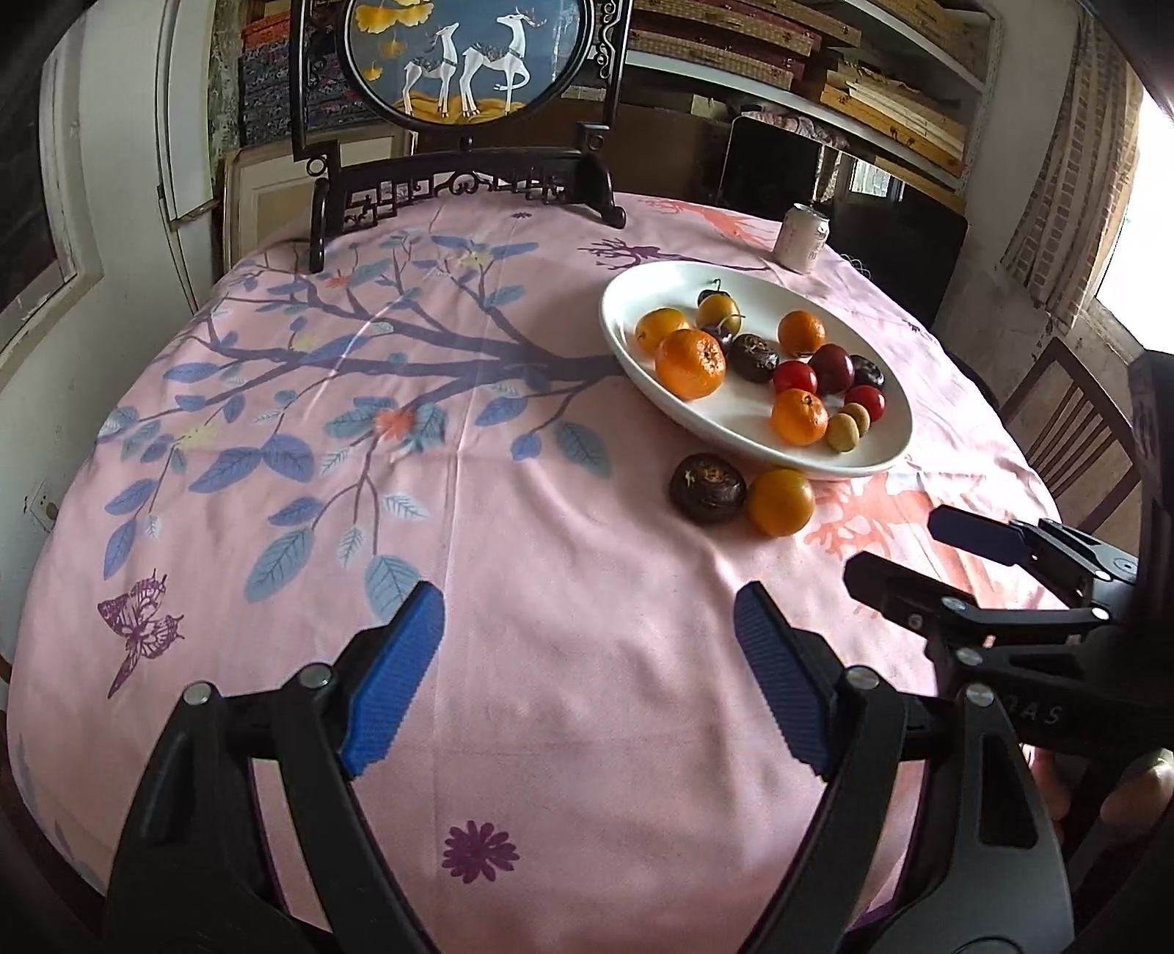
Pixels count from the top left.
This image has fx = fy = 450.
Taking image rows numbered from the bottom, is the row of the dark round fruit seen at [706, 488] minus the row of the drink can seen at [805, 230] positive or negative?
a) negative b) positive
a)
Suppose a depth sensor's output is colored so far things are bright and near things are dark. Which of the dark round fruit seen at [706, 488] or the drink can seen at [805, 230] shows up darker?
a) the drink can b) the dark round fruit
b)
